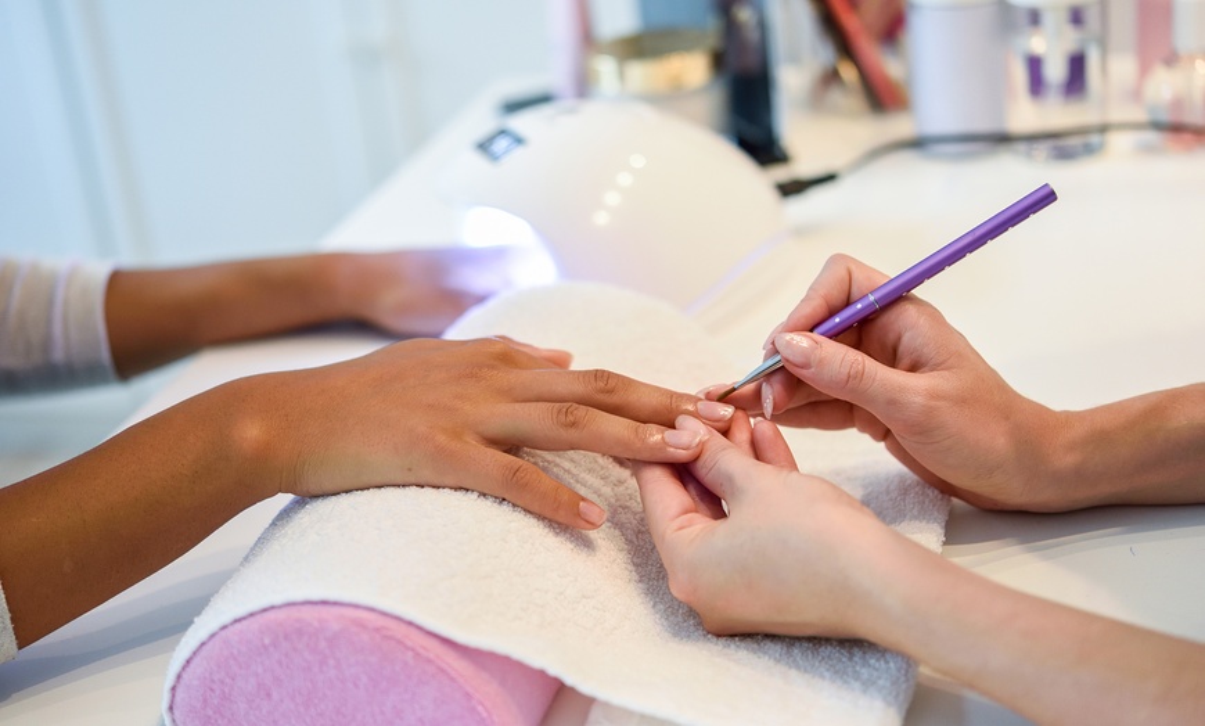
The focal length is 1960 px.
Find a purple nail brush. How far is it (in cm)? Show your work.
Pixel: (913, 276)
Endpoints: (716, 398), (1051, 190)
Apparent size = √((1051 − 716)² + (398 − 190)²) = 394 px
True size ≈ 14.4 cm
Distance from the camera = focal length × true size / apparent size = 1960 × 14.4 / 394 = 71.6 cm
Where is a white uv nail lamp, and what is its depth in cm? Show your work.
Pixel: (618, 197)
Endpoints: (449, 164), (784, 230)
Apparent size = √((784 − 449)² + (230 − 164)²) = 341 px
True size ≈ 16.4 cm
Distance from the camera = focal length × true size / apparent size = 1960 × 16.4 / 341 = 94.3 cm
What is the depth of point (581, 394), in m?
0.732
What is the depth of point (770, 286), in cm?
95.8
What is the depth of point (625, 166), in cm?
94.1
